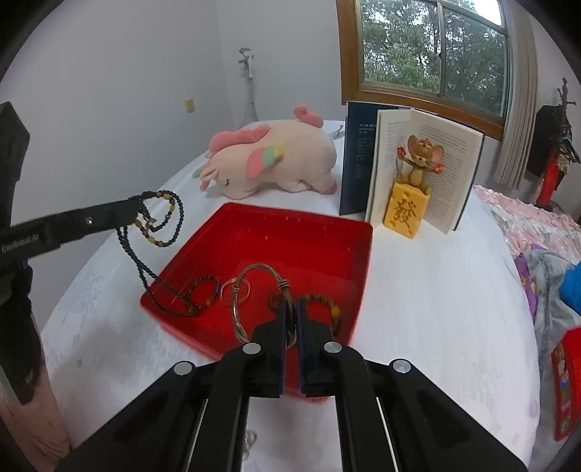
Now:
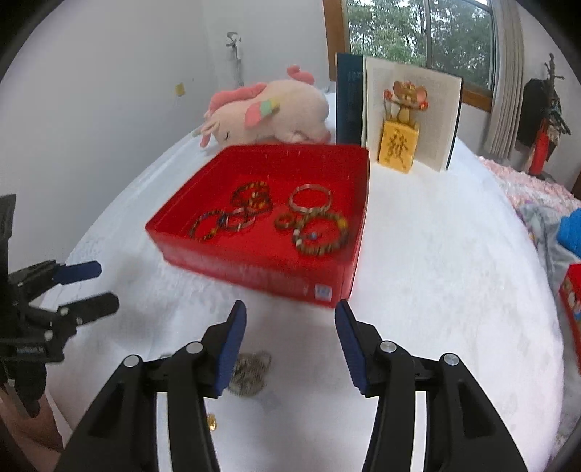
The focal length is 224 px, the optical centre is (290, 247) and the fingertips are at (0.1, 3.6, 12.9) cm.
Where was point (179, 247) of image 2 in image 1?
[172, 323]
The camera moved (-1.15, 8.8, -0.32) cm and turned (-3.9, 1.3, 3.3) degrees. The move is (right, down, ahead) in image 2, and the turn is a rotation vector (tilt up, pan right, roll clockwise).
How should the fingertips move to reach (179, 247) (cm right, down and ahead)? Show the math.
In image 1: (172, 323)
Lens distortion: too large to triangulate
Depth ~ 22.5 cm
Right of the camera ~ -12.2 cm
Down from the camera ~ -0.1 cm
Offset = (right, down, depth) - fingertips = (-12.2, -0.1, 22.5) - (0.1, 3.6, 12.9) = (-12.3, -3.7, 9.6) cm
Would the fingertips close on that exact spot? no
